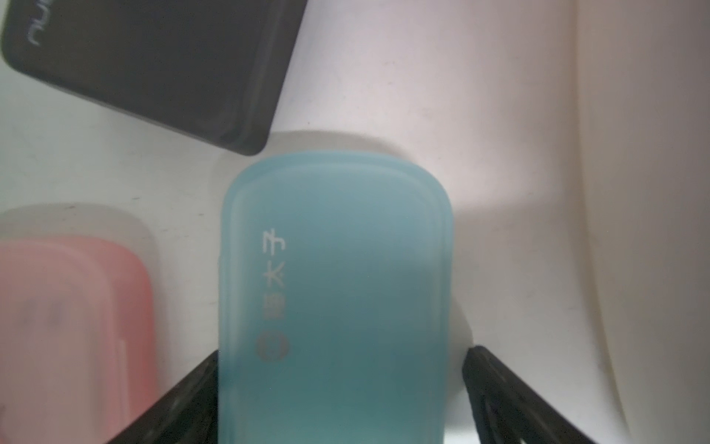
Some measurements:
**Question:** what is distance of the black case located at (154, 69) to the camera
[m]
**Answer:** 0.064 meters

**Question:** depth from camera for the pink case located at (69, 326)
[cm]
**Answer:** 8.4 centimeters

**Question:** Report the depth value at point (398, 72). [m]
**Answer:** 0.079 meters

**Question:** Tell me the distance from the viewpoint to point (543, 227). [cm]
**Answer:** 7.9 centimeters

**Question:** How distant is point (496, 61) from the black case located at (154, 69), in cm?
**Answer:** 9.8 centimeters

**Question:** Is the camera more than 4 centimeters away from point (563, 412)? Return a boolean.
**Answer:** True

